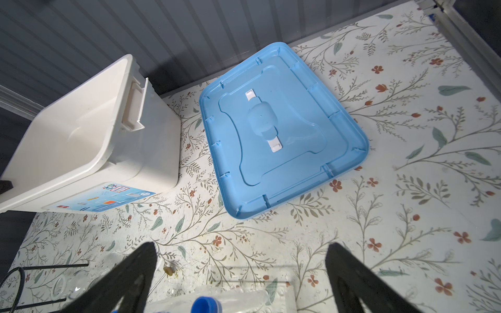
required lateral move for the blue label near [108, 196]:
left
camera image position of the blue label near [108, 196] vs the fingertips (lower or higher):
higher
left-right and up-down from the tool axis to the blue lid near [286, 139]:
right 85 mm; down 37 mm
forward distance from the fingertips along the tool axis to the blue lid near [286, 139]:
231 mm
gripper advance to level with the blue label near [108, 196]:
222 mm
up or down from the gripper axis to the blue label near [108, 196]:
down
